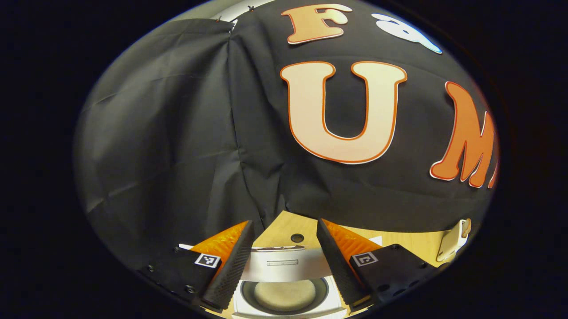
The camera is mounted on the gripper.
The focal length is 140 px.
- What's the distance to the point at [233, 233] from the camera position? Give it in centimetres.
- Roughly 10.7 centimetres from the viewpoint.
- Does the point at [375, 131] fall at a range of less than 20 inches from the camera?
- yes
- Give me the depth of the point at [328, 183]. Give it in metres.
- I'd say 0.339 metres.
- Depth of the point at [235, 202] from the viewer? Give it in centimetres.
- 52.3 centimetres from the camera.
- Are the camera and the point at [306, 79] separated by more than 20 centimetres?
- yes
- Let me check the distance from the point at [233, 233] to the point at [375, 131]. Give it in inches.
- About 11.1 inches apart.
